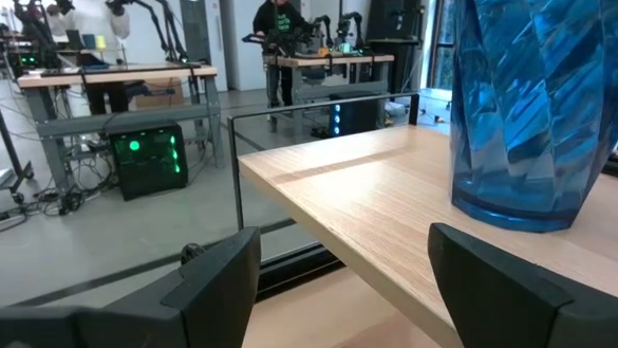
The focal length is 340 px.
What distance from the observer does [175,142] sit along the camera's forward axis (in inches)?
98.45

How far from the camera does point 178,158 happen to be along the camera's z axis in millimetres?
2543

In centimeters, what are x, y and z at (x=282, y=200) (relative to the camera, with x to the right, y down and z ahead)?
(-1.7, 1.7, 22.1)

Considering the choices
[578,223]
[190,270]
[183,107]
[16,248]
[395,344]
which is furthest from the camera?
[183,107]

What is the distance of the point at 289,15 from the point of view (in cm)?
342.8

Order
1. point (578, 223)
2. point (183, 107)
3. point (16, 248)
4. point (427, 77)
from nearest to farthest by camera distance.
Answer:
point (578, 223)
point (16, 248)
point (183, 107)
point (427, 77)

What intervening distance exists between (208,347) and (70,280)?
2069mm

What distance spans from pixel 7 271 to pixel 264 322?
215.1cm

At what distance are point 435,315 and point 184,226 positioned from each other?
219.7cm

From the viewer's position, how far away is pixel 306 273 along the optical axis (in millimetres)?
363

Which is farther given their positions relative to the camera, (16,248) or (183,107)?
(183,107)

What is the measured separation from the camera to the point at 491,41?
0.564 feet

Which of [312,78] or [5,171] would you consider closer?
[5,171]

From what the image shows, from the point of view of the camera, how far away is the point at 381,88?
3.553m

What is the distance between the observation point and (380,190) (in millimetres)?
222

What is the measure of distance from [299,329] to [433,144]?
206 millimetres

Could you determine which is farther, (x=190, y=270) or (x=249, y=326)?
(x=249, y=326)

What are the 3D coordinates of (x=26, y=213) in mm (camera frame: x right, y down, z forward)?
(-1949, 271, 2351)

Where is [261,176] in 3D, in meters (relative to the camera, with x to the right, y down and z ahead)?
(-0.034, 0.002, 0.246)

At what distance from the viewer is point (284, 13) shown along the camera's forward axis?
11.322 ft

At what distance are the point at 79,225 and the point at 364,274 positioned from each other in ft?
8.342

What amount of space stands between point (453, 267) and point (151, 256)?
2038 millimetres

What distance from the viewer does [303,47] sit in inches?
130.45
